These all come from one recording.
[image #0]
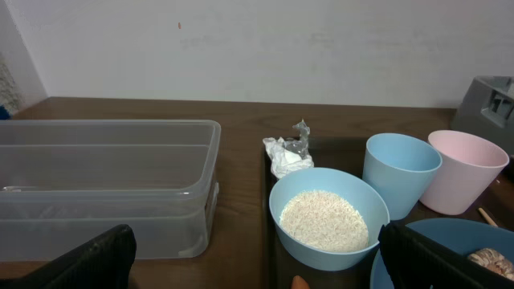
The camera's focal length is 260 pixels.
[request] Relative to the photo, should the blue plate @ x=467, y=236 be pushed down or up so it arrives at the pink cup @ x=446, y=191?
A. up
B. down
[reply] A
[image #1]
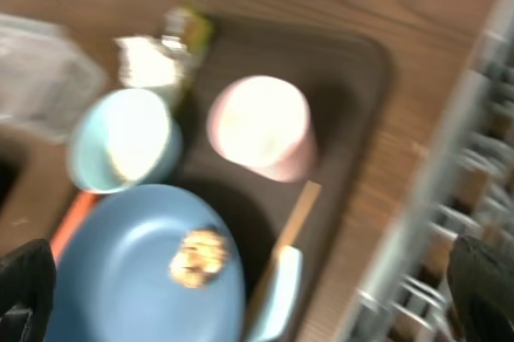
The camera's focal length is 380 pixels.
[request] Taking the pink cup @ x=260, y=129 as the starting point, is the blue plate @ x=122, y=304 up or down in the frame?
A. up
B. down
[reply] B
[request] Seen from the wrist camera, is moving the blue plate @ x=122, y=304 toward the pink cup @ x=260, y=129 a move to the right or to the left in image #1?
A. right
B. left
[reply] A
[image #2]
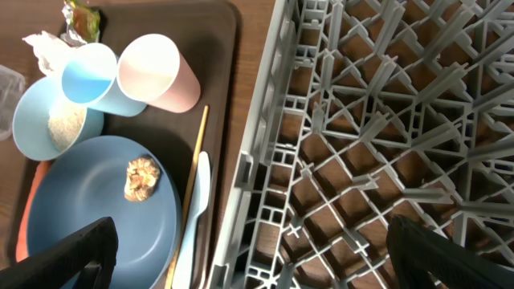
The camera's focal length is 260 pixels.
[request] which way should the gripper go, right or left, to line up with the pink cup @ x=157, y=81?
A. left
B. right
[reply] A
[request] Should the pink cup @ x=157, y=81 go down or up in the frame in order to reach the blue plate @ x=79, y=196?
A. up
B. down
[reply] B
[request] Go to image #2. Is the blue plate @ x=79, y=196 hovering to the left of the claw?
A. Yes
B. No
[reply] A
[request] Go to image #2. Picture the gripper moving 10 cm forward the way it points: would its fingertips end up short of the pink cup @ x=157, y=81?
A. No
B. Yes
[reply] B
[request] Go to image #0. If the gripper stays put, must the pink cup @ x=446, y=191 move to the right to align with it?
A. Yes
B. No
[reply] B
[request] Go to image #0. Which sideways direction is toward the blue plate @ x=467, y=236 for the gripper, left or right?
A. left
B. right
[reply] B
